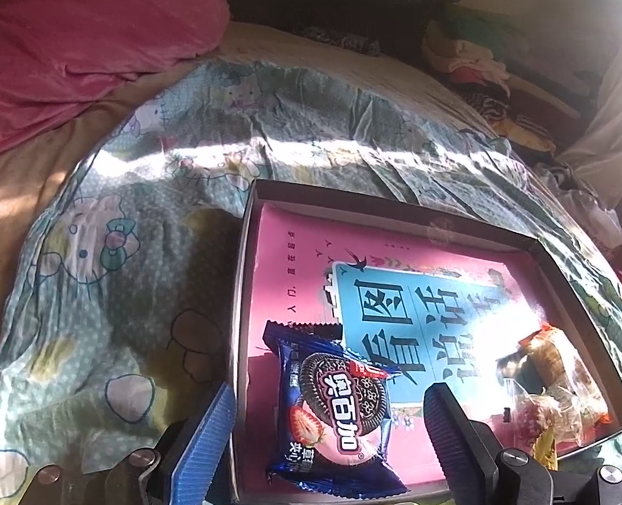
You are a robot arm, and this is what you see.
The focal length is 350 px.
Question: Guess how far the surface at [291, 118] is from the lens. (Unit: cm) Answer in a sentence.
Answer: Along the camera's viewing axis, the surface at [291, 118] is 45.7 centimeters out.

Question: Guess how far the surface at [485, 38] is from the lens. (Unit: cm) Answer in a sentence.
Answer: Along the camera's viewing axis, the surface at [485, 38] is 133.2 centimeters out.

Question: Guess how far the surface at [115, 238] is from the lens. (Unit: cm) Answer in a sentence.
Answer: Along the camera's viewing axis, the surface at [115, 238] is 22.0 centimeters out.

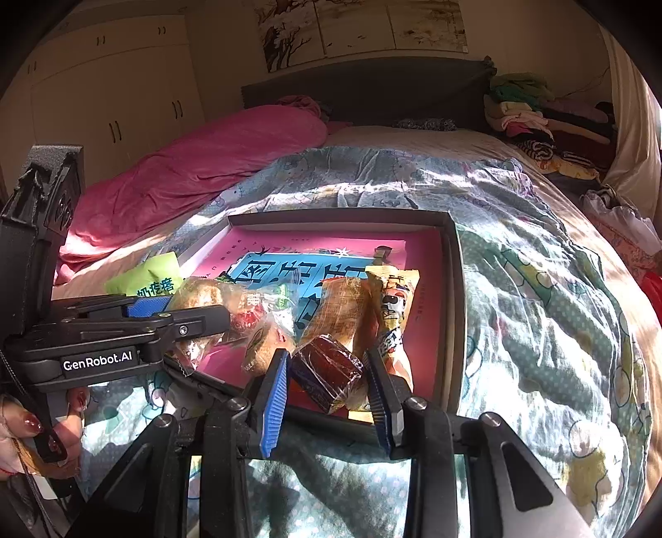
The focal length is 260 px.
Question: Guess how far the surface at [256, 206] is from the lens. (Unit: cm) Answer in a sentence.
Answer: Along the camera's viewing axis, the surface at [256, 206] is 42.3 centimeters out.

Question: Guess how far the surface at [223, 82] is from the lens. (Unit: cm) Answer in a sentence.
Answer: Along the camera's viewing axis, the surface at [223, 82] is 183.9 centimeters out.

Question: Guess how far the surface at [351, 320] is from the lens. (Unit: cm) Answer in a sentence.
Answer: Along the camera's viewing axis, the surface at [351, 320] is 15.6 centimeters out.

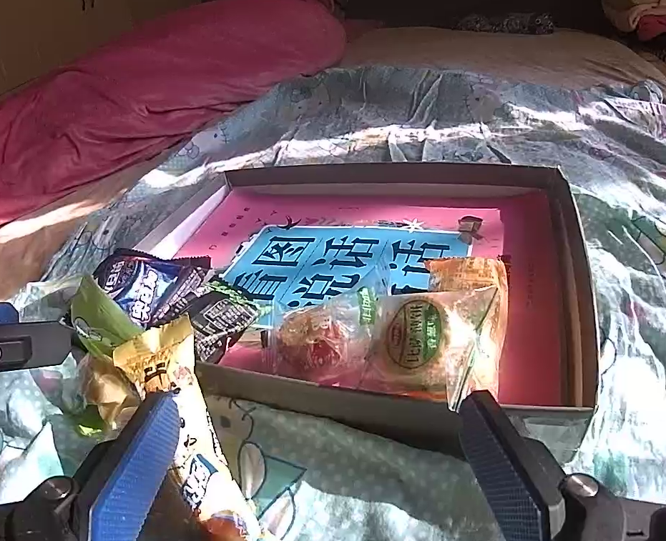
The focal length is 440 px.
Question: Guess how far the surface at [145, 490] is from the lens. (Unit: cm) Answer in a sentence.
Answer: Along the camera's viewing axis, the surface at [145, 490] is 8.8 centimeters out.

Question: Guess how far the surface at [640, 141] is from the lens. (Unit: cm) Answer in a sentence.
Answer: Along the camera's viewing axis, the surface at [640, 141] is 41.6 centimeters out.

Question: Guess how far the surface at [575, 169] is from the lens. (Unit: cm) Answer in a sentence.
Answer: Along the camera's viewing axis, the surface at [575, 169] is 37.4 centimeters out.

